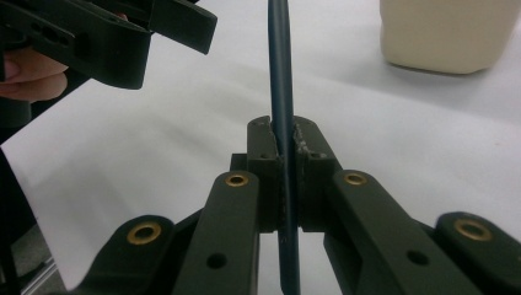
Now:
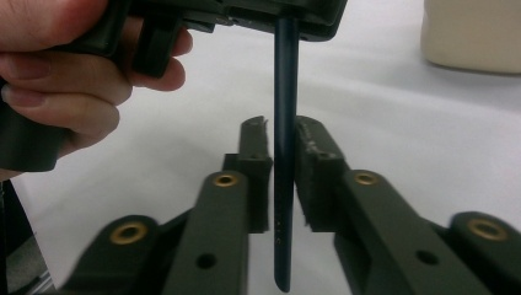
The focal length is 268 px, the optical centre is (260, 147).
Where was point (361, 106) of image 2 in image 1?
[325, 103]
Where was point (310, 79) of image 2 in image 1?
hidden
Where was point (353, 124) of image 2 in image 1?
[316, 120]
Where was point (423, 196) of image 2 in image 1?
hidden
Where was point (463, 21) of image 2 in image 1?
[412, 27]
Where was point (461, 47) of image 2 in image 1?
[413, 50]
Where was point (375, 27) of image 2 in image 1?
[348, 26]
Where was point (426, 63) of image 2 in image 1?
[386, 63]
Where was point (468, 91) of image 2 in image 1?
[419, 90]
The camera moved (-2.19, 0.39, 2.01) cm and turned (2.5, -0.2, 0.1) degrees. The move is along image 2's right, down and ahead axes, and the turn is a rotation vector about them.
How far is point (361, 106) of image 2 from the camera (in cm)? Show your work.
In image 1: (325, 103)
Lens distortion: small
With the camera's turn undone = (325, 103) rotated by (-2.5, 0.2, -0.1) degrees = (326, 115)
Parallax in x = 326 − 361 = -35 px
Pixels from centre = 326 − 260 = 66 px
Depth = (focal length × move right − pixels from centre × move ahead) / parallax = (268 × (-2.19) − 66 × 2.01) / (-35) = (-586.92 − 132.66) / (-35) = -719.58 / (-35) = 20.6 cm
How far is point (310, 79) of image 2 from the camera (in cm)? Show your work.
In image 1: hidden, so can't triangulate
Depth ≈ 24.5 cm
